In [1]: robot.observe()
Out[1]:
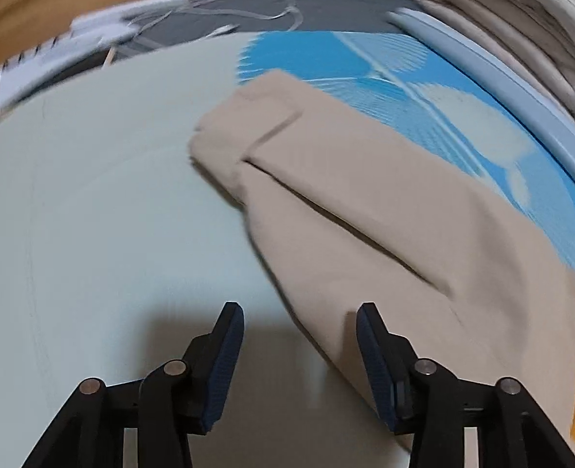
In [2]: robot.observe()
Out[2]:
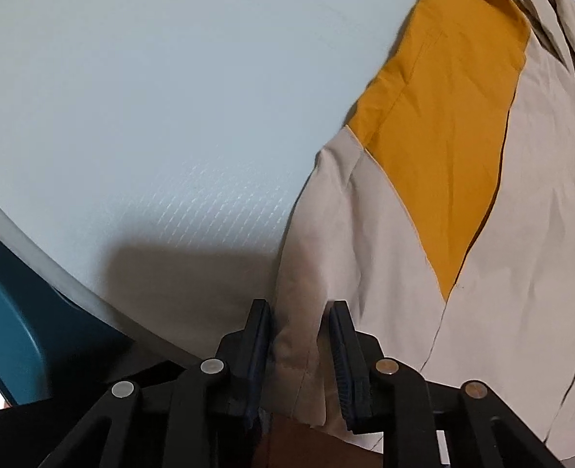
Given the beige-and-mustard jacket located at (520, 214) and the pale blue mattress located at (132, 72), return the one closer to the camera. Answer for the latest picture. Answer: pale blue mattress
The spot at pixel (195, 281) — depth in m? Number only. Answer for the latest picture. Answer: 0.125
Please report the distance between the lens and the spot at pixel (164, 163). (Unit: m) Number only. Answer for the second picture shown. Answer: 0.126
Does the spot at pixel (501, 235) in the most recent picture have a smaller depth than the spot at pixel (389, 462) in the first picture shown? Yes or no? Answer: no
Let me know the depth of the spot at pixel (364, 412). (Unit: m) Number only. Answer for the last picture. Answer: 0.062
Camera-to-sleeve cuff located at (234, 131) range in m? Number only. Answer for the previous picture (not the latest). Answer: 0.168
